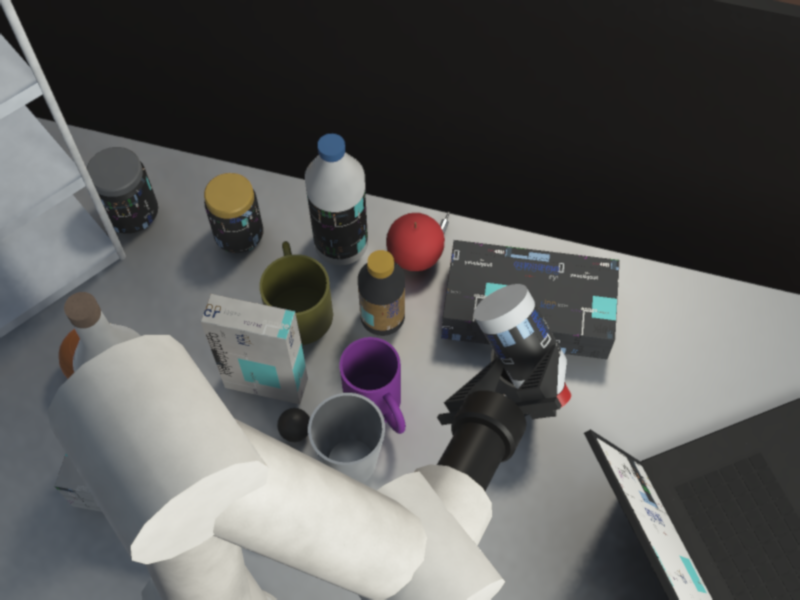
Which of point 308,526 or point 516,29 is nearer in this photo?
point 308,526

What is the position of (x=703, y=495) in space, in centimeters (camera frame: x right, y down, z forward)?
(34.1, 22.0, 120.7)

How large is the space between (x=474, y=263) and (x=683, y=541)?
39.9cm

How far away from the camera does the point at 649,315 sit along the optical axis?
1329mm

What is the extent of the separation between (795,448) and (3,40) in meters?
0.972

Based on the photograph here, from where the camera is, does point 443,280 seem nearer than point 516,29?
Yes

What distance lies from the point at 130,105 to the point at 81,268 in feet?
2.175

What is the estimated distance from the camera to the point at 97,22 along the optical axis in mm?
1738

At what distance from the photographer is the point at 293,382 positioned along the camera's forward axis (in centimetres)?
121.8

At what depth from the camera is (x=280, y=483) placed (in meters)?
0.671

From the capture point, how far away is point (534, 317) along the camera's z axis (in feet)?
3.110

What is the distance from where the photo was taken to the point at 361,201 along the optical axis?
1.268 m

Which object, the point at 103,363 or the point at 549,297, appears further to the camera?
the point at 549,297

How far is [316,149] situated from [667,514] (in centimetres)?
96.1

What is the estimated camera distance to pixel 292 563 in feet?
2.324

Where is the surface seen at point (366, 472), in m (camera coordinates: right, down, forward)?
(-0.037, 0.191, 1.190)

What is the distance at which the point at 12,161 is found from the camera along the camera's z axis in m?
1.221
